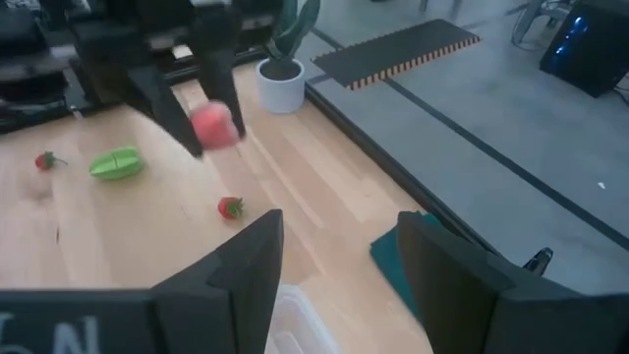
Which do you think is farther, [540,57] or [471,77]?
[540,57]

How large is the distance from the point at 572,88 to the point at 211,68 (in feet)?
9.787

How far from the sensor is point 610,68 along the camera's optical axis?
84.85 inches

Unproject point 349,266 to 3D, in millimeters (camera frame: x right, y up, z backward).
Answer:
(48, -123, -430)

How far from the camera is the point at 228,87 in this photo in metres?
0.211

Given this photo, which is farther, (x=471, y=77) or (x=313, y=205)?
(x=471, y=77)

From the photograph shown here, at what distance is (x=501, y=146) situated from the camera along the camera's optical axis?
1925 mm

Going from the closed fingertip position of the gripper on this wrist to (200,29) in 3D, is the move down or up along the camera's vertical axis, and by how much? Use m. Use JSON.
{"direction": "up", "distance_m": 0.112}

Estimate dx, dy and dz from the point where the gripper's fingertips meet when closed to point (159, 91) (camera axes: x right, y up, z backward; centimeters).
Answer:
(-10.4, 6.9, -8.4)

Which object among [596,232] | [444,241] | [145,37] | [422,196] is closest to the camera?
[444,241]

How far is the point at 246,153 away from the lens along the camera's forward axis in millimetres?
571

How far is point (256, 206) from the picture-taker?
0.495m

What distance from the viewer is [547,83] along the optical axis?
7.879 ft

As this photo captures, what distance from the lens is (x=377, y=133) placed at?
197.2cm

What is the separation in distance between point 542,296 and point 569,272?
5.773 ft

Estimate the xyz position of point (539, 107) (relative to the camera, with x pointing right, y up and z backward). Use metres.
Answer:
(1.562, 0.469, -2.196)

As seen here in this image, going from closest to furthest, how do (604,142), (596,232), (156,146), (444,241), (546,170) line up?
(444,241)
(156,146)
(596,232)
(546,170)
(604,142)

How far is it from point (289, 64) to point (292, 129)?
12.5 centimetres

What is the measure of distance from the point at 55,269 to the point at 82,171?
18.3 centimetres

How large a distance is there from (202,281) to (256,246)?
0.058 ft

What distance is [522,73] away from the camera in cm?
249.3

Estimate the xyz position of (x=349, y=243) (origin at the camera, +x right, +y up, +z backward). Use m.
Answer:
(0.051, -0.096, -0.455)

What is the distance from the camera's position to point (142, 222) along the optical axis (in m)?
0.471

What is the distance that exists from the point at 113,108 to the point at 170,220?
1.104 feet

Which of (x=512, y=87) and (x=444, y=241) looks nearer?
(x=444, y=241)

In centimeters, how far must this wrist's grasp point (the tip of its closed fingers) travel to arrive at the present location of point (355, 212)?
38.7

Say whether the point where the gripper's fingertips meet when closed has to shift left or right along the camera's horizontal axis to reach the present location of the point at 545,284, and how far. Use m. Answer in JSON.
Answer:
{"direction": "right", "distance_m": 0.034}
